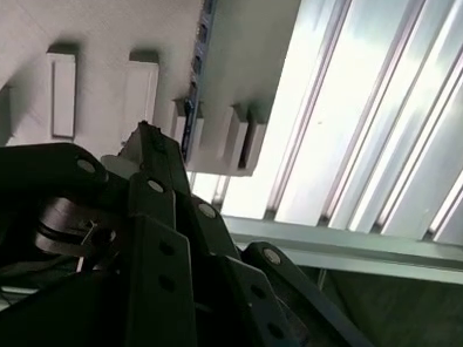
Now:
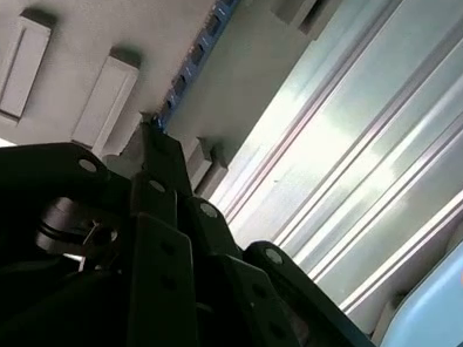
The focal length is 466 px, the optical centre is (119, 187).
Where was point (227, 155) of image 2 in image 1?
[264, 111]
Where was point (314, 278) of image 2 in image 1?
[393, 203]
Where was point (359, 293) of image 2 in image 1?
[447, 207]
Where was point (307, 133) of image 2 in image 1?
[334, 68]
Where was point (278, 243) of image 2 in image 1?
[344, 179]
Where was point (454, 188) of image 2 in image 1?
out of view
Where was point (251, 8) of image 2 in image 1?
out of view
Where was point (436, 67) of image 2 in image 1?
out of view
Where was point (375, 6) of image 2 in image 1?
out of view
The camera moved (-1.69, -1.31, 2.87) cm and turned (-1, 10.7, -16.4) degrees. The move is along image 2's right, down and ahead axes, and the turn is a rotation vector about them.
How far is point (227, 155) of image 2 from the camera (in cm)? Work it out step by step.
Same point in image 1: (264, 111)
Lens distortion: small
With the camera's turn undone = (264, 111) rotated by (1, -10.7, 16.4) degrees = (190, 136)
Parallax in x = 190 - 227 = -37 px
Pixels from centre = 190 - 119 = 71 px
Depth = (focal length · move right - pixels from centre · move ahead) / parallax = (466 · (-1.69) - 71 · 2.87) / (-37) = (-787.54 - 203.77) / (-37) = -991.31 / (-37) = 26.8 cm
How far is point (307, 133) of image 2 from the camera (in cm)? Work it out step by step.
Same point in image 1: (334, 68)
Lens distortion: small
With the camera's turn undone = (334, 68) rotated by (1, -10.7, 16.4) degrees = (261, 117)
Parallax in x = 261 - 307 = -46 px
Pixels from centre = 261 - 119 = 142 px
Depth = (focal length · move right - pixels from centre · move ahead) / parallax = (466 · (-1.69) - 142 · 2.87) / (-46) = (-787.54 - 407.54) / (-46) = -1195.08 / (-46) = 26.0 cm
